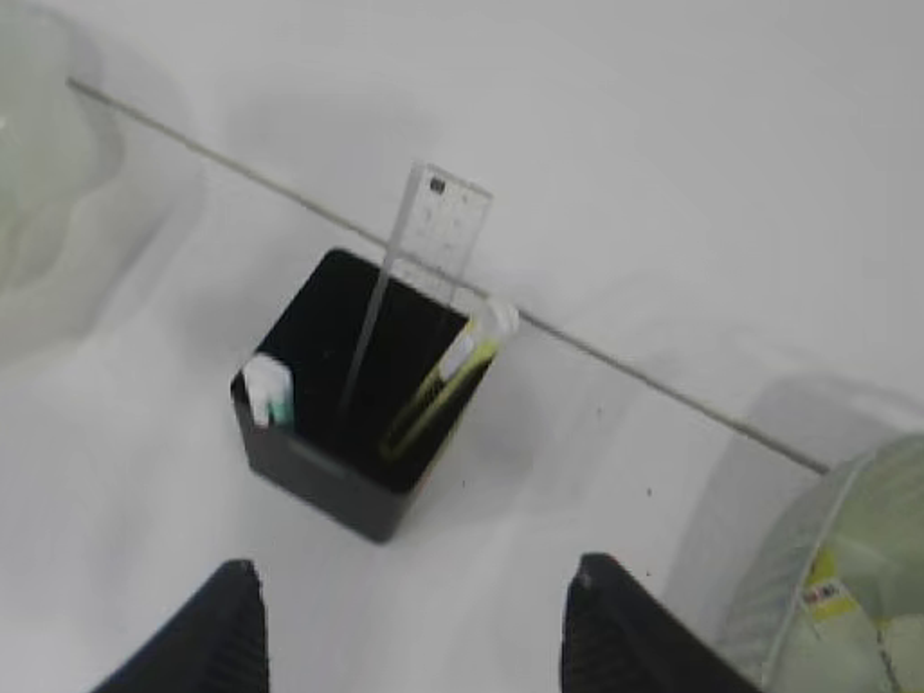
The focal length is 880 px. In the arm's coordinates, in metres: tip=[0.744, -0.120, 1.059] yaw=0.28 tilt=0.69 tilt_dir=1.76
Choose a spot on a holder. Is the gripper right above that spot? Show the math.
Holder: pixel (316, 459)
Where the gripper would land: (347, 620)
Error right in the picture ~ -0.014 m
Error up in the picture ~ 0.055 m
Picture right, in the arm's axes = (cos(yaw), sin(yaw)) = (cos(0.28), sin(0.28)) = (0.961, 0.276)
Picture up, in the arm's axes = (-sin(yaw), cos(yaw)) = (-0.276, 0.961)
Move = error right * picture right + error up * picture up = -0.014 * (0.961, 0.276) + 0.055 * (-0.276, 0.961) = (-0.029, 0.049) m
Target = tip + move = (0.744, -0.120) + (-0.029, 0.049) = (0.715, -0.071) m
Distance to move = sqrt((-0.029)**2 + 0.049**2) = 0.057 m
Lined up (within 0.02 m)? 0.057 >= 0.02, so no
